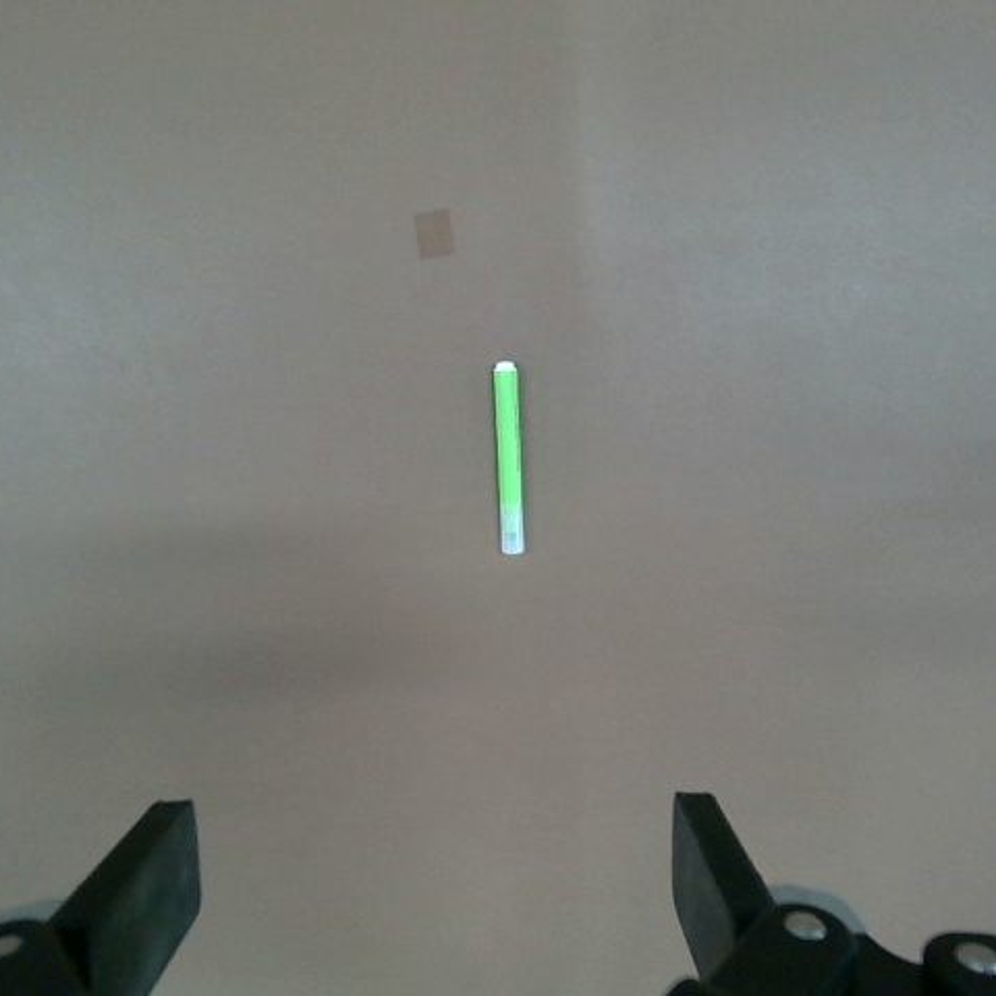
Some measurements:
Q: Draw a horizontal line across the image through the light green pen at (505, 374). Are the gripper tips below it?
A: Yes.
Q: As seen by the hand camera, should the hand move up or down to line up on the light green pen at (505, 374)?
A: The gripper should go up.
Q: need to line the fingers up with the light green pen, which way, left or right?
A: My answer: right.
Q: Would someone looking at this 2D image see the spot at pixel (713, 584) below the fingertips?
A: No.
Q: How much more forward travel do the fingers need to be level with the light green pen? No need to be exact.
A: Estimated 0.39 metres.
